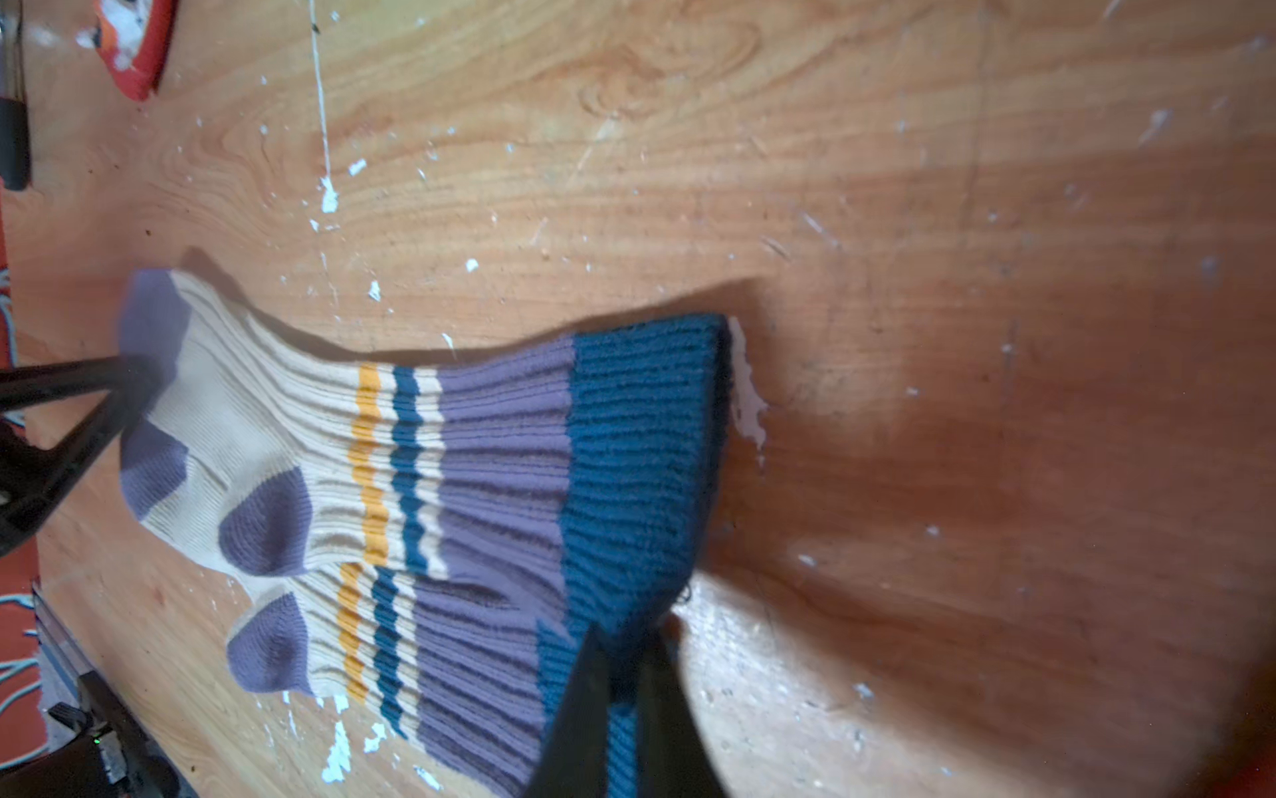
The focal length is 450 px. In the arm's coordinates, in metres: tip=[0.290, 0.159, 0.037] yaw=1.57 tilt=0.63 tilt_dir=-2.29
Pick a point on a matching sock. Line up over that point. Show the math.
Matching sock: pixel (467, 511)
Where the gripper would land: (627, 645)
Gap right in the image ≈ -0.066 m
Gap up in the image ≈ 0.013 m
Image right, in the arm's axes = (cos(yaw), sin(yaw)) = (cos(1.57), sin(1.57)) = (0.001, 1.000)
Image up, in the arm's axes = (-sin(yaw), cos(yaw)) = (-1.000, 0.001)
Move = gap right × image right + gap up × image up = -0.066 × (0.001, 1.000) + 0.013 × (-1.000, 0.001) = (-0.013, -0.066) m
Target = tip + move = (0.290, 0.159) + (-0.013, -0.066) = (0.277, 0.093) m
Length of the move = √((-0.013)² + (-0.066)²) = 0.067 m
Lined up already (within 0.02 m)? 0.067 ≥ 0.02, so no
